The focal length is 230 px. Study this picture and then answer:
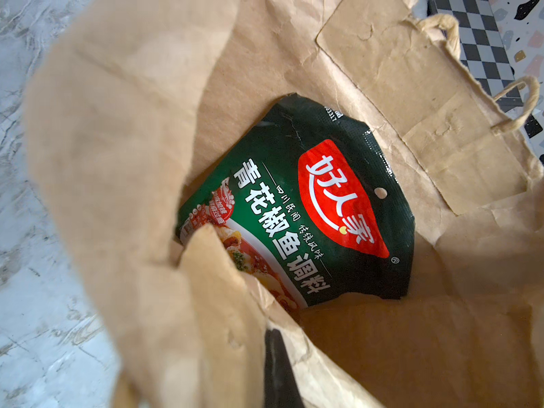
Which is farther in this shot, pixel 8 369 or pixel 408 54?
pixel 8 369

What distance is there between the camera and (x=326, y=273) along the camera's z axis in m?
0.203

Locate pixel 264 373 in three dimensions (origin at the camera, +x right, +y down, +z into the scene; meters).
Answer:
(-0.002, 0.051, 0.072)

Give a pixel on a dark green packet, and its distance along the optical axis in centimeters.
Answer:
(312,219), 19.2 centimeters

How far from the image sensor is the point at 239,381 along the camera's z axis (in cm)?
7.7

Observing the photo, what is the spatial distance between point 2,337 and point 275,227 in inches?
14.27

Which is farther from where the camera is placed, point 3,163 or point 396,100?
point 3,163

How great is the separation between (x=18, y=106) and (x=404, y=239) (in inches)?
20.23

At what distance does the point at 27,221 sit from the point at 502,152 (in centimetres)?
50.1

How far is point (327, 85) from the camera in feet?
0.570

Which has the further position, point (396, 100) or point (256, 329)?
point (396, 100)

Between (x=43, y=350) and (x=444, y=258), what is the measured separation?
1.491 feet

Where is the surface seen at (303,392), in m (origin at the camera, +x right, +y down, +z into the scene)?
(0.012, 0.068, 0.087)

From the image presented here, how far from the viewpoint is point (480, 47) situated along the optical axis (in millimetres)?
524

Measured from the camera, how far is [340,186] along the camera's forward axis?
0.188 metres

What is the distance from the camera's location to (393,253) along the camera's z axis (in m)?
0.194

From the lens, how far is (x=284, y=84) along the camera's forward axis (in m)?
0.179

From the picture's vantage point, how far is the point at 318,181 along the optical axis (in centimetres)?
18.7
